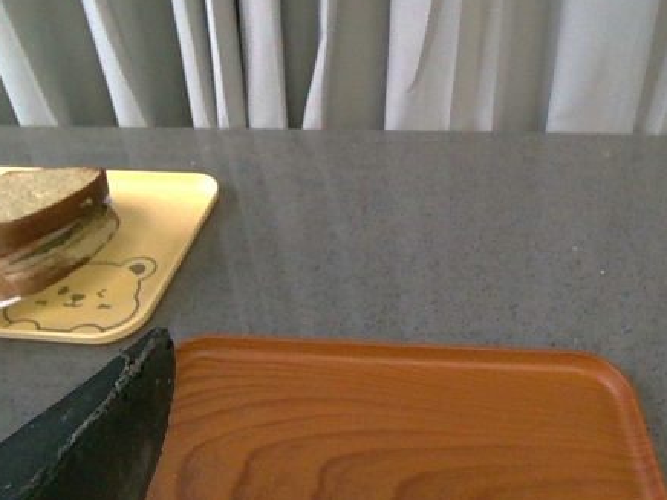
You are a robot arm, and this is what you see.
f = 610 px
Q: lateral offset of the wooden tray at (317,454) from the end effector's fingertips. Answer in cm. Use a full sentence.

For the fingers to line up with the wooden tray at (317,454), the hand should shift 4.3 cm left.

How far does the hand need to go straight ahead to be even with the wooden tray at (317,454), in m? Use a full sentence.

Along where the gripper points, the separation between its tips and the wooden tray at (317,454) is 0.157 m.

